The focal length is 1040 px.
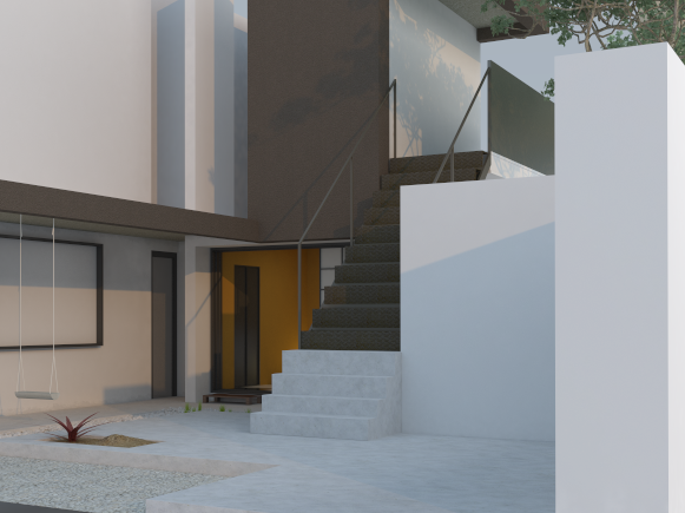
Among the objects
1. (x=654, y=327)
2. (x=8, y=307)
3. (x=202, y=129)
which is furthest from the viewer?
(x=202, y=129)

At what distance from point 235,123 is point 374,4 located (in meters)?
4.43

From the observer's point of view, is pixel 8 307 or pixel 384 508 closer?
pixel 384 508

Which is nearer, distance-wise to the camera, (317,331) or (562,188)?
(562,188)

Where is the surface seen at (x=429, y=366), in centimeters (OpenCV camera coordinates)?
(78, 99, 942)

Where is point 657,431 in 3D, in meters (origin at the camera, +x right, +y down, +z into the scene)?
(1.37, 0.77, 4.68)

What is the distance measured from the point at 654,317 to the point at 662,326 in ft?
0.15

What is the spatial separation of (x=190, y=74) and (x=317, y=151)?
238 centimetres

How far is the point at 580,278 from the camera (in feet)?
15.9

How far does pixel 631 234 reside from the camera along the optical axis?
4.78 metres

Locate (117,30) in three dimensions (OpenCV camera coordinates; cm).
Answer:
(-293, -294, 1348)

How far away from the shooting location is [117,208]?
10.2m

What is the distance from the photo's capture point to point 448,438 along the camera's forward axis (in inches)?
358

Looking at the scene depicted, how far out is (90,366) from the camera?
12727 mm

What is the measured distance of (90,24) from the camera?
12986 millimetres

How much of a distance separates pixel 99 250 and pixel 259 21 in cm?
345

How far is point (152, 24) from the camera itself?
14969 mm

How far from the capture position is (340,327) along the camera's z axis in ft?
33.8

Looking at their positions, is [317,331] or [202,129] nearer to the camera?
[317,331]

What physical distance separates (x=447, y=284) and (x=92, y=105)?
5.83 meters

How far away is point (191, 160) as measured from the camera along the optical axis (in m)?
13.6

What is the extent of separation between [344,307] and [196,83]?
15.1ft

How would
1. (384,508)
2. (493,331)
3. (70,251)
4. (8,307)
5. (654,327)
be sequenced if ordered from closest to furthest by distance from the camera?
(654,327)
(384,508)
(493,331)
(8,307)
(70,251)
